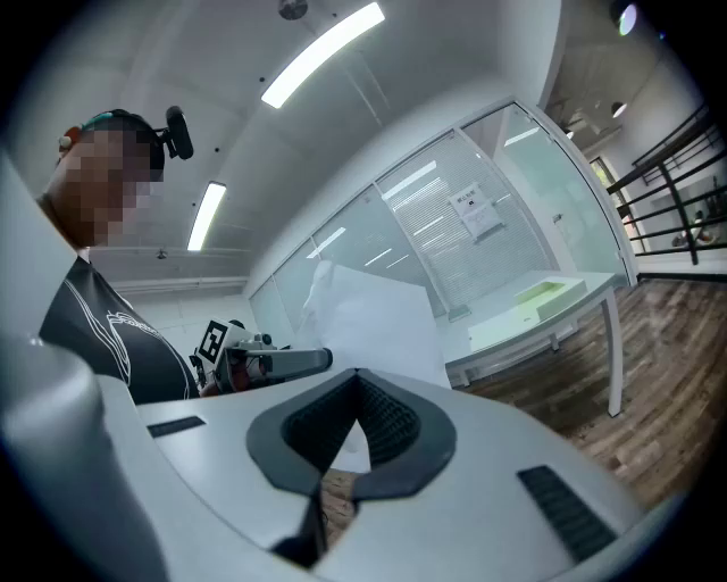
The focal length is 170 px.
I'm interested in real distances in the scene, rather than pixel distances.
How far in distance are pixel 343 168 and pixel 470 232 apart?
5.989 feet

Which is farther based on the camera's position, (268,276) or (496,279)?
(268,276)

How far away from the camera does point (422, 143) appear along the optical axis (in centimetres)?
154.9

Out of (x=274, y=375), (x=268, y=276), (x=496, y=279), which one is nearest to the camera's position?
(x=274, y=375)

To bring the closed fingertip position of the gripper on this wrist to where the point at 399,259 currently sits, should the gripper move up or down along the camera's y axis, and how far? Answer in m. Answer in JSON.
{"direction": "up", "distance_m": 0.348}

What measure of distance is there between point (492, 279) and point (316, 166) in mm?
2774

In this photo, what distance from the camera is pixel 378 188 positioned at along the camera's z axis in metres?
1.87

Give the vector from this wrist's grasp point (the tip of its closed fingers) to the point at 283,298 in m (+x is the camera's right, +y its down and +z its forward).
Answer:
(-1.372, 0.143, 2.702)

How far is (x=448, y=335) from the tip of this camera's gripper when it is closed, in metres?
1.06

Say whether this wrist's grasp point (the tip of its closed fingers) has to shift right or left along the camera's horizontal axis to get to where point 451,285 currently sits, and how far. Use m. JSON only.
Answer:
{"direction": "right", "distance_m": 0.875}

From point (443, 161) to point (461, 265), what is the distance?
113.6cm

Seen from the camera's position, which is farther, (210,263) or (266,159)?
(210,263)

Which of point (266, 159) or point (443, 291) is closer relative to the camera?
point (443, 291)

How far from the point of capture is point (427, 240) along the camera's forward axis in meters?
1.66

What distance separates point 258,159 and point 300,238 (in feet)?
4.80

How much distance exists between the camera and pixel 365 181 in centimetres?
196.1

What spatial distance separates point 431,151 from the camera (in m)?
1.55

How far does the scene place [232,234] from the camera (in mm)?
2966

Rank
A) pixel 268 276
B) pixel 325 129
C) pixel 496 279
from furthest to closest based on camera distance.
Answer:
pixel 268 276 → pixel 325 129 → pixel 496 279

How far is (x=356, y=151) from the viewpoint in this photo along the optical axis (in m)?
1.98

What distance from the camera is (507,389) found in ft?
3.67

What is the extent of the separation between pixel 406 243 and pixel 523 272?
3.921 feet

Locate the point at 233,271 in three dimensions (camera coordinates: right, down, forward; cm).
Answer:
(-306.3, -37.6, 348.7)

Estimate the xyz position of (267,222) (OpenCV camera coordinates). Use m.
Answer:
(-1.812, -1.228, 2.898)

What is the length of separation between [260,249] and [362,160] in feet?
8.17

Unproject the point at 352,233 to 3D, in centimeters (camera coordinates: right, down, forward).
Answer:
(-13.1, -66.5, 207.9)

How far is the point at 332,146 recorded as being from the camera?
211.2cm
